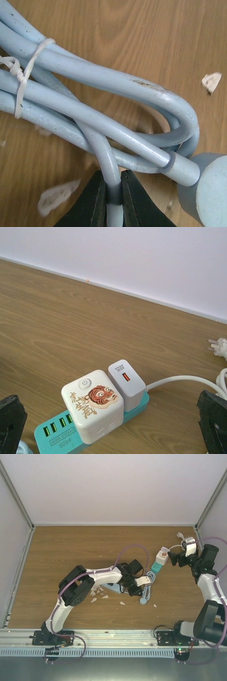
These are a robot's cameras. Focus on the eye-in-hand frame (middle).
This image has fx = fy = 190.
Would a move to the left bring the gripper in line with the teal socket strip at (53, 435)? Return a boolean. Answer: True
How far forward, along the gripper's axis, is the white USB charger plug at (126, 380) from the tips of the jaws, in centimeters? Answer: 10.9 cm
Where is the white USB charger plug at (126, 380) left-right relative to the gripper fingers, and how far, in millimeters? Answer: Right by 20 mm
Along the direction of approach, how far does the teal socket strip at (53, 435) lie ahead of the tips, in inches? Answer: 3.3 in
